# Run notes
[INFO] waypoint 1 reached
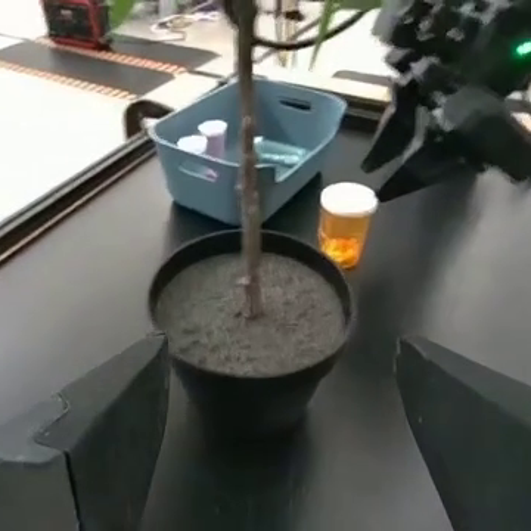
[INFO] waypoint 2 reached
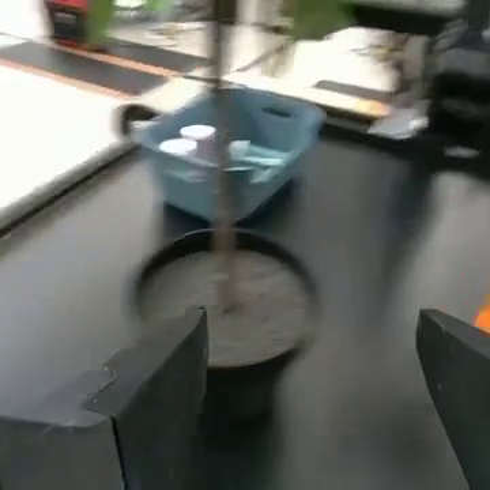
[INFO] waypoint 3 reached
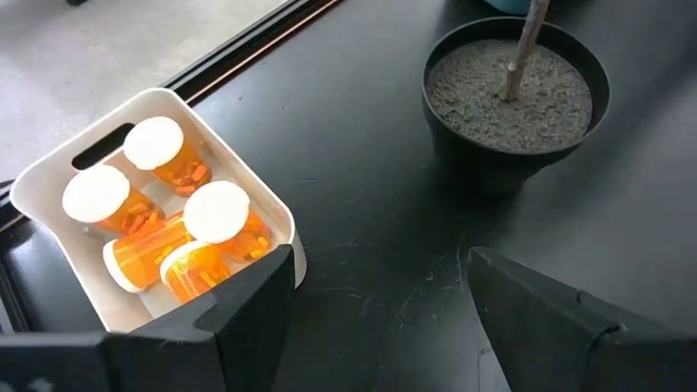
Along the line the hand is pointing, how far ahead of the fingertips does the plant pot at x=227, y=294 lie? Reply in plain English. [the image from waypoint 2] That'd be 15.3 centimetres.
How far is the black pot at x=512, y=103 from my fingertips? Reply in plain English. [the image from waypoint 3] 19.0 centimetres, roughly.
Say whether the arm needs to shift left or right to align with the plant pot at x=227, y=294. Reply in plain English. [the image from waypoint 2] From what I can see, left.
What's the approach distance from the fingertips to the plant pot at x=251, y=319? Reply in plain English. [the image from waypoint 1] About 15.9 centimetres.
